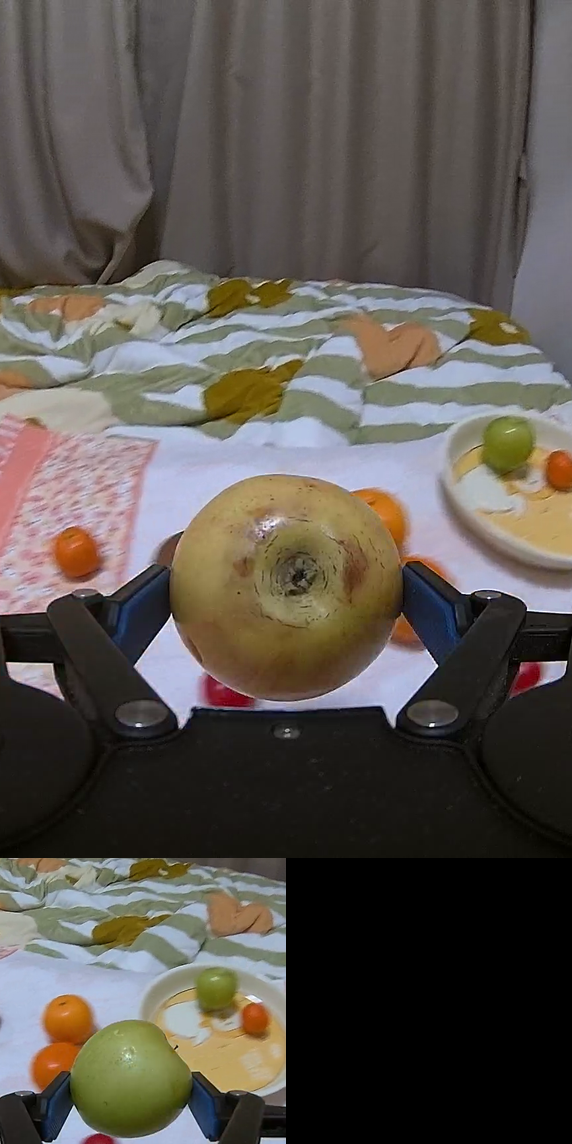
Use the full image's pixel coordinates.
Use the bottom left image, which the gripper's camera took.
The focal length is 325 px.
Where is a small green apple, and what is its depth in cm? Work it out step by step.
Location: (215, 987)
Edge pixels: (215, 967), (218, 1009)
Size in the image = √((218 − 215)² + (1009 − 967)²) = 42 px
Real size ≈ 5.1 cm
Depth = focal length × real size / size in the image = 325 × 5.1 / 42 = 39.5 cm
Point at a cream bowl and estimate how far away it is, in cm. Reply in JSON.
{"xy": [159, 994], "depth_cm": 39.2}
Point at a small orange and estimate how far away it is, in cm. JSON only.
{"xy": [254, 1017], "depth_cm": 34.8}
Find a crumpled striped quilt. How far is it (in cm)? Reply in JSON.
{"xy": [102, 907], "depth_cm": 94.8}
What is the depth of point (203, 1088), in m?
0.115
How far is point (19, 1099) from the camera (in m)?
0.096
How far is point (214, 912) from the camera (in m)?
0.874
